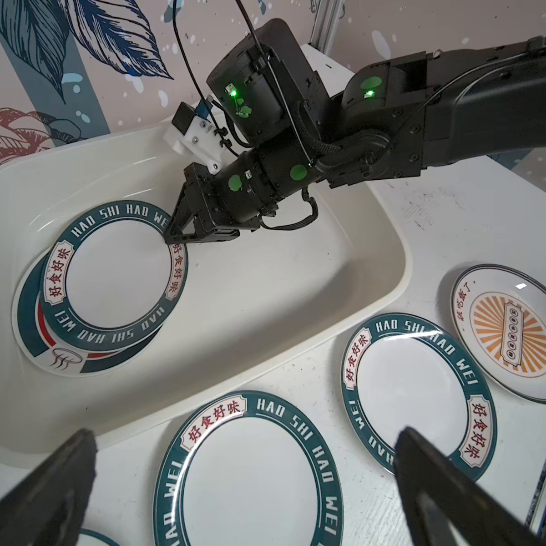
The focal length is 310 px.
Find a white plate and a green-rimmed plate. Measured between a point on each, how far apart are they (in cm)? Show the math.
White plate: pixel (517, 328), depth: about 42.3 cm
Green-rimmed plate: pixel (411, 378), depth: about 37.5 cm
Difference across the image: about 17.9 cm
Depth difference = 42.3 - 37.5 = 4.8 cm
Distance = sqrt(difference across the image^2 + depth difference^2) = sqrt(17.9^2 + 4.8^2) = 18.5 cm
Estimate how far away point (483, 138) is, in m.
0.203
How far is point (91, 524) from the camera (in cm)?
28.6
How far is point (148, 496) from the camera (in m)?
0.300
